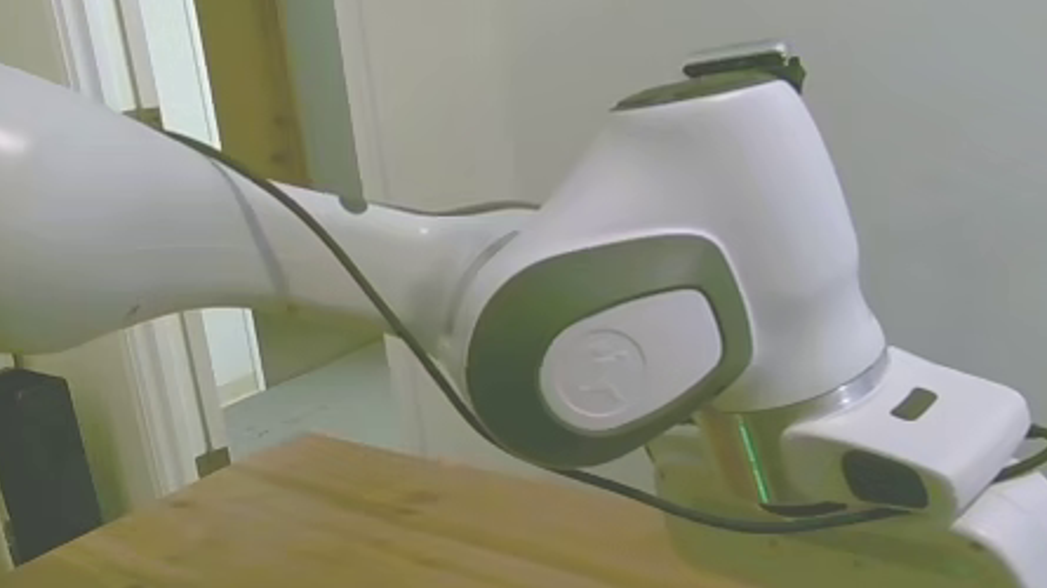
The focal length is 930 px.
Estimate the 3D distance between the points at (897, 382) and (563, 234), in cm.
15.4
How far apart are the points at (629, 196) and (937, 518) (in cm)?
16.8
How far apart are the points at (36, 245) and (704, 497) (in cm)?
33.5
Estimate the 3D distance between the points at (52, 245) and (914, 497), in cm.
32.2
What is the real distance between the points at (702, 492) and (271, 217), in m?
0.254
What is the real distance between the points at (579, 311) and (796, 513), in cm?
15.4
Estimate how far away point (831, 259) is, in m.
0.359
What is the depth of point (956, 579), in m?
0.369
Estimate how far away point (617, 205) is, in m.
0.351
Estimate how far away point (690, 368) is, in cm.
34.4
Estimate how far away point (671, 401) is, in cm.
34.6
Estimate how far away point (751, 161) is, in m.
0.346
